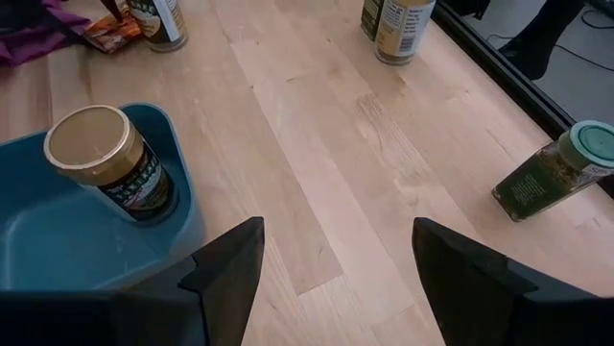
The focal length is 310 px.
gripper tip distance to the cream-topped jar at x=101, y=159 (inches): 7.5
